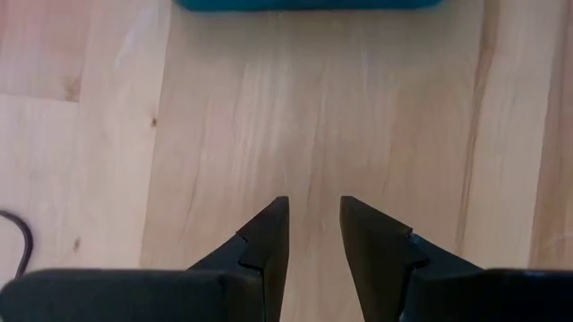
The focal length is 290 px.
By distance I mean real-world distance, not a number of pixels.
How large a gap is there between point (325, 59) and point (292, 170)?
69 mm

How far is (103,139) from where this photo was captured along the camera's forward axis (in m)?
0.169

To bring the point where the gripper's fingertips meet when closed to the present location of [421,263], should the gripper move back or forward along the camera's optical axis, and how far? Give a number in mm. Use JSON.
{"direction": "back", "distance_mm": 49}

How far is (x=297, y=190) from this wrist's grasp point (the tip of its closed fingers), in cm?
6.3

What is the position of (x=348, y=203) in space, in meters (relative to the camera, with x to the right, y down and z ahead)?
(0.020, 0.013, 0.099)

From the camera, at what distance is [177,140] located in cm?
17.0

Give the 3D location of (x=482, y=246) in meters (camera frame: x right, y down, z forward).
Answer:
(0.118, 0.050, 0.175)

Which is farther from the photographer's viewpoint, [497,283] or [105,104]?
[105,104]

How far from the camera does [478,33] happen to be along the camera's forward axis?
0.176 metres

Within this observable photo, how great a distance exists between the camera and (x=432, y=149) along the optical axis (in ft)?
0.573

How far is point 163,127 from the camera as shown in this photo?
17.0 centimetres

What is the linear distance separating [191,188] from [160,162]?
2.3 cm

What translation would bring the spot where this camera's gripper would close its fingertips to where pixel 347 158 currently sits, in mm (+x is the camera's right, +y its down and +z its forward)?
(25, -22, 63)

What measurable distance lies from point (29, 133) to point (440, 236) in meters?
0.251

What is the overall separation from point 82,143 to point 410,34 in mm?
205

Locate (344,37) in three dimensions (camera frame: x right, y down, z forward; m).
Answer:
(0.033, -0.076, 0.173)

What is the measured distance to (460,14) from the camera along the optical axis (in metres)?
0.175

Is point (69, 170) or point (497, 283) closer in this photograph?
point (497, 283)

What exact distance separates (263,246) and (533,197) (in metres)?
0.190

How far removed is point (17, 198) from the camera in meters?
0.167

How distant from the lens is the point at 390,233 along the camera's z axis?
0.245 ft

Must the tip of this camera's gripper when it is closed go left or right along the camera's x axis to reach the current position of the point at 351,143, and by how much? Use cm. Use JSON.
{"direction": "right", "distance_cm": 2.7}

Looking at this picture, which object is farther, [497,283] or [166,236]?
[166,236]

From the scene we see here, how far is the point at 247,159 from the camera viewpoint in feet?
0.561

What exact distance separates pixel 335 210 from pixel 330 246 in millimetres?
21
